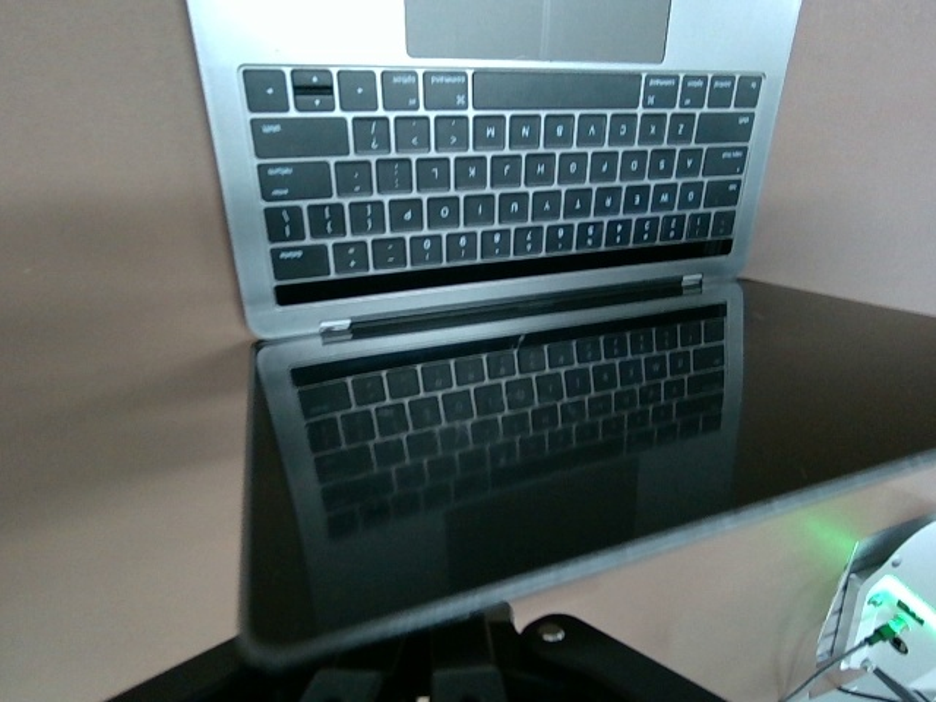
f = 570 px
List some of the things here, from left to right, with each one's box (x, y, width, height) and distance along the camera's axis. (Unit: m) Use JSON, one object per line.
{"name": "silver laptop", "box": [189, 0, 611, 664], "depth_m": 0.298}
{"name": "white electronic device", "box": [818, 518, 118, 184], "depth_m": 0.599}

